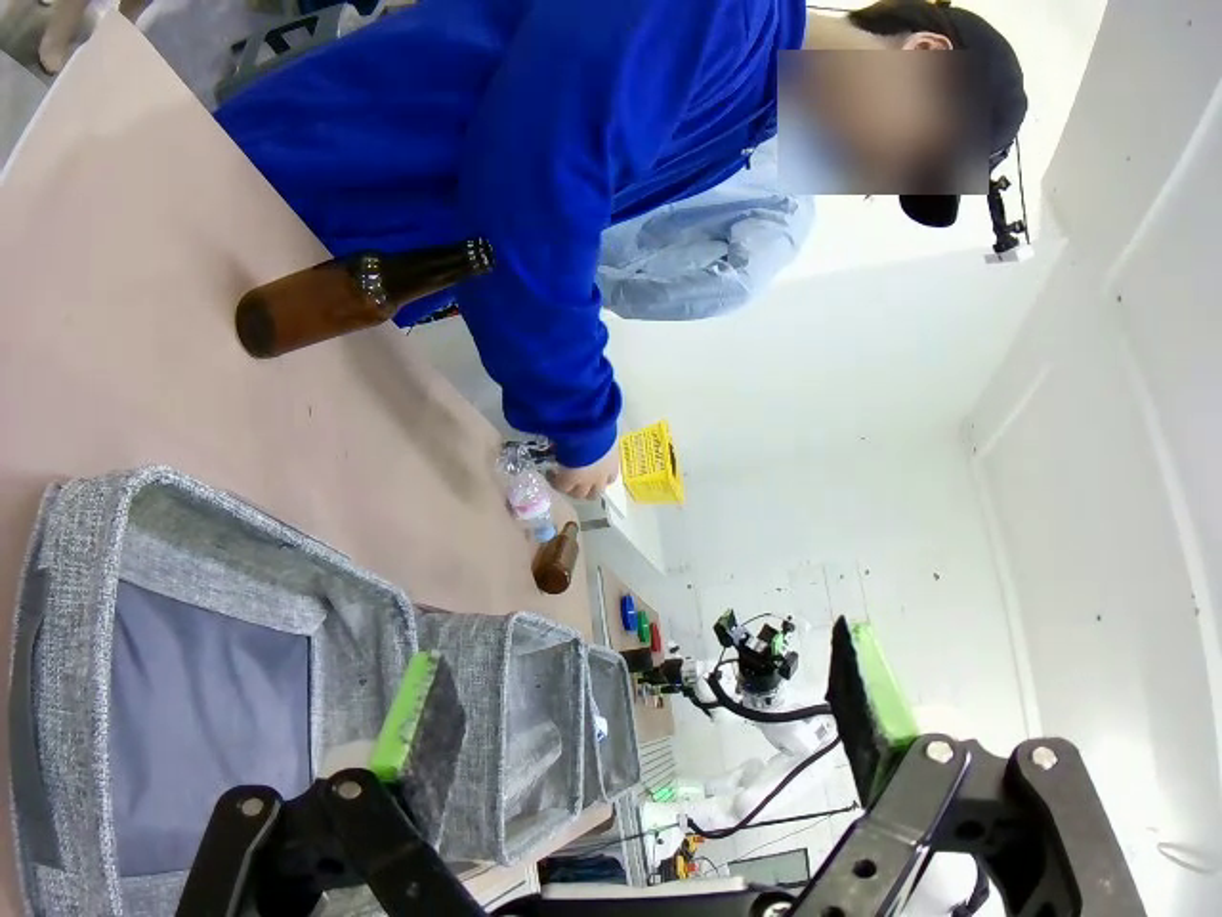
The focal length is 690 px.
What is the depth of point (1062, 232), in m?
2.035
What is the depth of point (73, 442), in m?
0.279
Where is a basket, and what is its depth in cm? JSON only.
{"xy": [646, 449], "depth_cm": 246.4}
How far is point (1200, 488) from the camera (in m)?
1.586
